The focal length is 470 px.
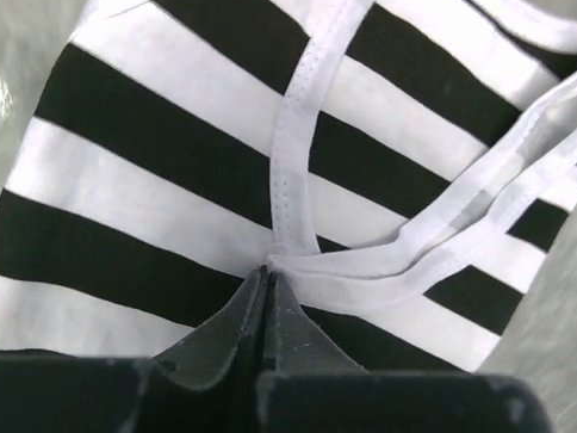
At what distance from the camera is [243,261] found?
0.15 metres

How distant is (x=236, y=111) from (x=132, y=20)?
36mm

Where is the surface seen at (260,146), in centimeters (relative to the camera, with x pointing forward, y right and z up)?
(14.4, -0.9, 2.2)

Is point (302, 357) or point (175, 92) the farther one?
point (175, 92)

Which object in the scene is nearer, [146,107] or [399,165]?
[146,107]

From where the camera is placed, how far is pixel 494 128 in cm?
17.8

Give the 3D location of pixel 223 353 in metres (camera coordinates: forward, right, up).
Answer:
(0.082, -0.011, -0.024)

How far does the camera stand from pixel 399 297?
0.17 meters

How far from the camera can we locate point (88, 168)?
0.13 m

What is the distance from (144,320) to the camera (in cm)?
14.1

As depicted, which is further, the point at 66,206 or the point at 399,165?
the point at 399,165

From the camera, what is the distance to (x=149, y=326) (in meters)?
0.14

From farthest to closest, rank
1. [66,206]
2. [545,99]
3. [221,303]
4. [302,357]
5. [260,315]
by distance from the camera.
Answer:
[545,99] → [221,303] → [66,206] → [260,315] → [302,357]

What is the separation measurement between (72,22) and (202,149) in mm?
47

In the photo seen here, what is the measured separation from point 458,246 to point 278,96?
9.0 cm

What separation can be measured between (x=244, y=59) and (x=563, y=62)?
126mm

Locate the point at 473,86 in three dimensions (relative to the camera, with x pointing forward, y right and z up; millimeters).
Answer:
(171, 68, 47)

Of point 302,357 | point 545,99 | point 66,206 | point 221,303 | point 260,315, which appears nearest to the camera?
point 302,357

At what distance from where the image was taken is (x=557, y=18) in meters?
0.18

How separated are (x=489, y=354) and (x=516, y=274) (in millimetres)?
42

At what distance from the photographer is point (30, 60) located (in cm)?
11.9

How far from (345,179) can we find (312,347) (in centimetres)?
8.2

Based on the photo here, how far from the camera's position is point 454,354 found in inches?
7.42
